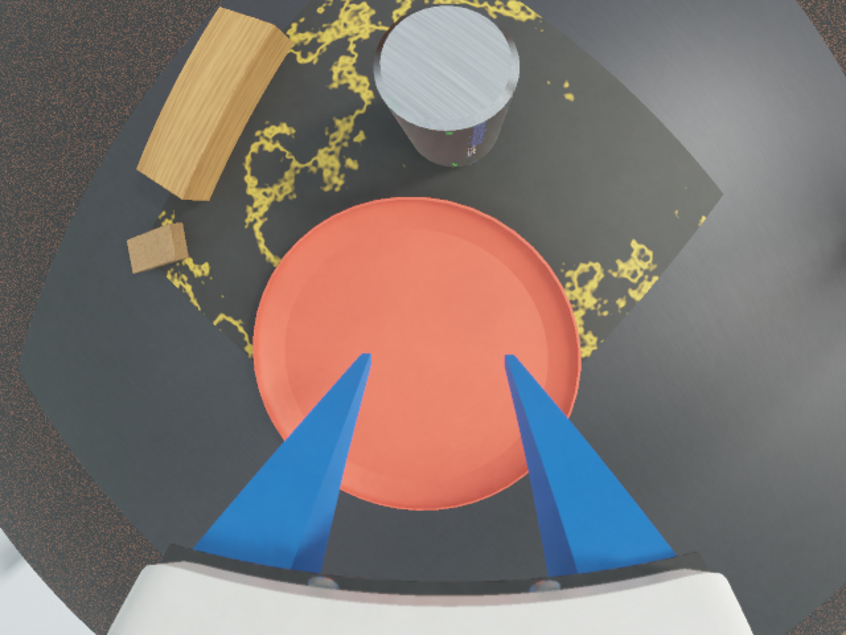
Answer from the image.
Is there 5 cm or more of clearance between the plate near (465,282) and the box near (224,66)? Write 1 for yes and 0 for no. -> 1
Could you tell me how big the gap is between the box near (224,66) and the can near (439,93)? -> ~12 cm
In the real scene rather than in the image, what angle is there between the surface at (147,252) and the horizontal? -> ~0 deg
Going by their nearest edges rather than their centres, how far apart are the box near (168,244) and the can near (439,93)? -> ~21 cm
